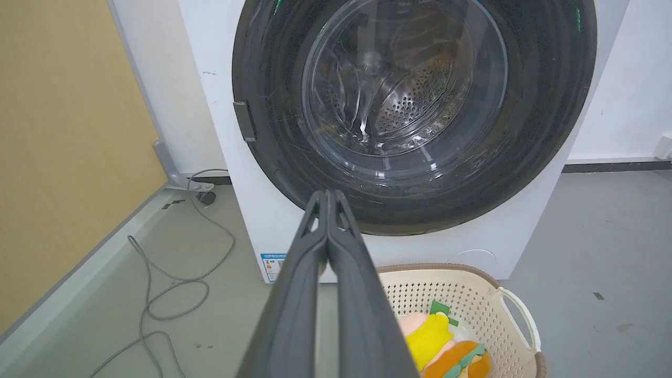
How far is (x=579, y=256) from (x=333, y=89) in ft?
2.67

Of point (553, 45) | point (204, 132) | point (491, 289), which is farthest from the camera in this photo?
point (204, 132)

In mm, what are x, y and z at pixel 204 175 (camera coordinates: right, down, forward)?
(-562, -33, 1115)

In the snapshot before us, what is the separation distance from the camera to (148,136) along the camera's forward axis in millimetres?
953

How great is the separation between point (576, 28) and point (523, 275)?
1.959 ft

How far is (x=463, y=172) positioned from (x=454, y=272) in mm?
222

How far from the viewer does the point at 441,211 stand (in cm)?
45.1

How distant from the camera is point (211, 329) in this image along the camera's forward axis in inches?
23.78

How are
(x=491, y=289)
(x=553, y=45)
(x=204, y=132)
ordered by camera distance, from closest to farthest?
1. (x=553, y=45)
2. (x=491, y=289)
3. (x=204, y=132)

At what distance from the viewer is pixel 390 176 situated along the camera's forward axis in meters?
0.49

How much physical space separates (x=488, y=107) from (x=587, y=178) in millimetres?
943

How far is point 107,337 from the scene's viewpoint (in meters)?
0.60

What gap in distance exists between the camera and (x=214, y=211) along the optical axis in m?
1.00

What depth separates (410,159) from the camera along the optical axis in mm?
487

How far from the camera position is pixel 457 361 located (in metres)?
0.43

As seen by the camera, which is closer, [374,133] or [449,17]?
[449,17]

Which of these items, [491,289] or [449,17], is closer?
[449,17]

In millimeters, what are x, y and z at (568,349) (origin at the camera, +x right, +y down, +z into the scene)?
(484, 344, 496)

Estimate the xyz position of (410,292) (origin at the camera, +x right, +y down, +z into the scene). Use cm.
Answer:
(16.6, 23.5, 55.0)

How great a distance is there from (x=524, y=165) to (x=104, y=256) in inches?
44.78

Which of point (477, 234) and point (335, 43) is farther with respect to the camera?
point (477, 234)

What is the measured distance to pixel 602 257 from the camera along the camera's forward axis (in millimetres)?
668

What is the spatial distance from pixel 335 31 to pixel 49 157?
80.6cm
